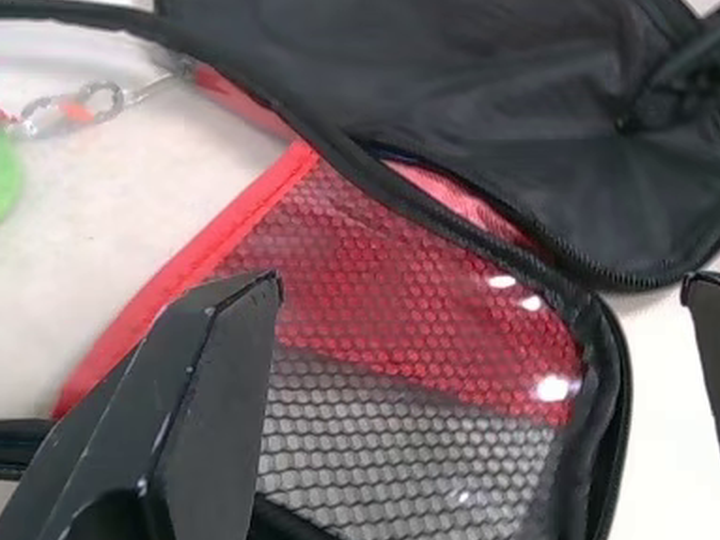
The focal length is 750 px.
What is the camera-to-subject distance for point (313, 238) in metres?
0.218

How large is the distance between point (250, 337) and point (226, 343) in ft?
0.034

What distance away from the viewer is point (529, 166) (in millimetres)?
259

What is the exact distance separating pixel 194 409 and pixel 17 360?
0.148 m

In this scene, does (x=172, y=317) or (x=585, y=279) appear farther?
(x=585, y=279)

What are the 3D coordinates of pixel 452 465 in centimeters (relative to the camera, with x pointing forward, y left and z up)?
(18.3, -2.3, -4.8)

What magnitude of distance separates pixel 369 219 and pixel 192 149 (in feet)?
0.239

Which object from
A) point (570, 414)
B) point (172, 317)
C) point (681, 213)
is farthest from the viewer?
point (681, 213)

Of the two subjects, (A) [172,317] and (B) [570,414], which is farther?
(B) [570,414]

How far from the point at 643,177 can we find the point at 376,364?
133mm

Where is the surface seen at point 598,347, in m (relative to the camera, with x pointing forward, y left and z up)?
(0.209, -0.069, -0.022)

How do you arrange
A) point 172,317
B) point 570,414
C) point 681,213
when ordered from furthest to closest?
point 681,213
point 570,414
point 172,317

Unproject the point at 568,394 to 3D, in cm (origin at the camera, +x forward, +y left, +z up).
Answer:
(20.0, -5.7, -3.4)

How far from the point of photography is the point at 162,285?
0.205 meters

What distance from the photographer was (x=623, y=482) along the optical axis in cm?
18.2

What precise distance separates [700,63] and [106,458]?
26.2cm

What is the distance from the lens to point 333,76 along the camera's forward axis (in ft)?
0.904

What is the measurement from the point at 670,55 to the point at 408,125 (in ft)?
0.340

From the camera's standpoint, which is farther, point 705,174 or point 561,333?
point 705,174

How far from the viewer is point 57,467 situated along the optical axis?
0.211 ft

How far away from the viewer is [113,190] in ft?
0.788

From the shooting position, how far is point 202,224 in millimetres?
234

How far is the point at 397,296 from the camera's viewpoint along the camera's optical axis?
212mm
